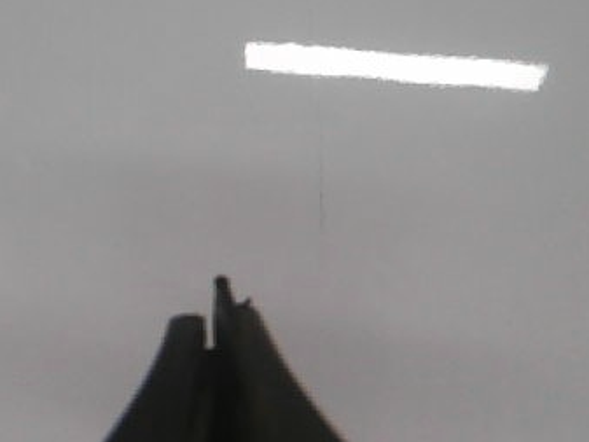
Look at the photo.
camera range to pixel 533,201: 31 cm
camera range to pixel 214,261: 32 cm
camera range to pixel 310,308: 32 cm
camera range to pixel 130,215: 32 cm
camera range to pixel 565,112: 31 cm
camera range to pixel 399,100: 31 cm
